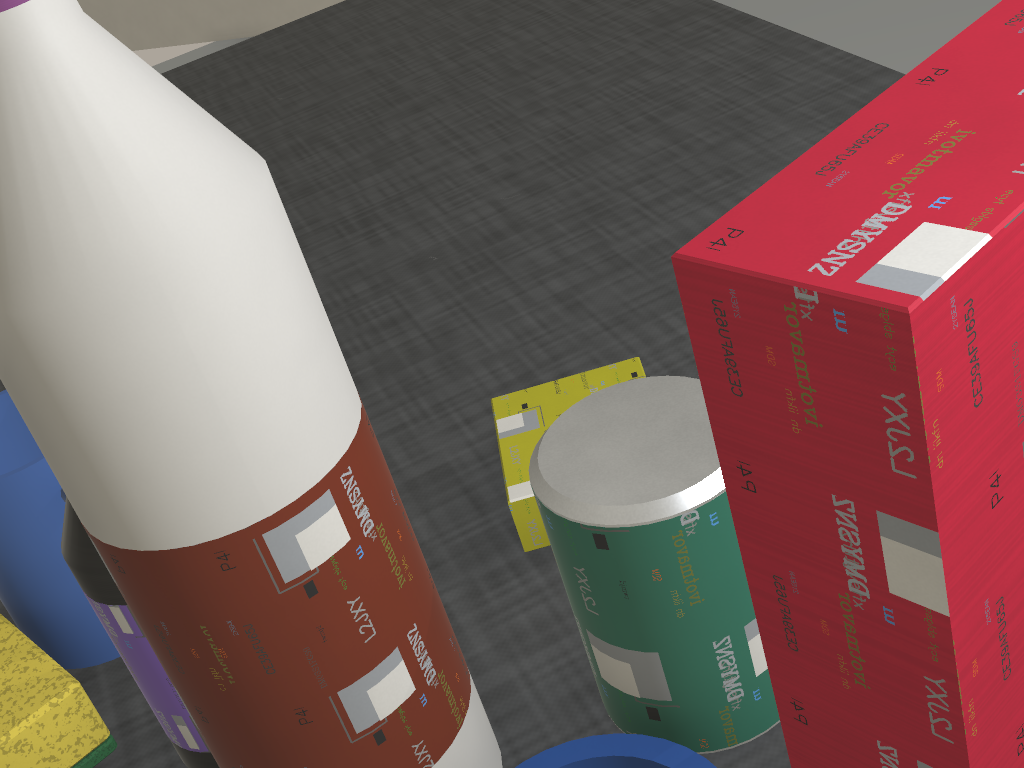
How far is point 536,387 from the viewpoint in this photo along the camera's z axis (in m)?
0.629

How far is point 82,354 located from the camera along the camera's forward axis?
13.43 inches

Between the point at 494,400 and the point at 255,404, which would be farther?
the point at 494,400

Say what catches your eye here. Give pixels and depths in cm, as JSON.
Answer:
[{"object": "can", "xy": [654, 564], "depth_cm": 41.8}]

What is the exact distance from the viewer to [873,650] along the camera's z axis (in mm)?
337

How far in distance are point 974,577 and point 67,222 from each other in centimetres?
22.6

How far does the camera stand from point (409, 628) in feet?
1.390

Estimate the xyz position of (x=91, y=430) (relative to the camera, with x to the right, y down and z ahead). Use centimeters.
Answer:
(-10.7, 1.2, 35.5)

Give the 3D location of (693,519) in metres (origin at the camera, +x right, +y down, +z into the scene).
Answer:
(0.054, 0.040, 0.411)

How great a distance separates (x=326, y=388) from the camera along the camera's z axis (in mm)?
384

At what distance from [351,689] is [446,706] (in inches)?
1.72

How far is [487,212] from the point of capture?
0.859 meters

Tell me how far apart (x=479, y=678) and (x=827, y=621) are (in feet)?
0.691

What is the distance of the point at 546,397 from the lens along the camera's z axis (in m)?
0.620

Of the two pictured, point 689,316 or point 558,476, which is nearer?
point 689,316

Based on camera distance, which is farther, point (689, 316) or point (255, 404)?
point (255, 404)

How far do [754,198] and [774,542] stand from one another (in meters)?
0.085

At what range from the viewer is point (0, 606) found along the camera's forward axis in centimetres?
65.0
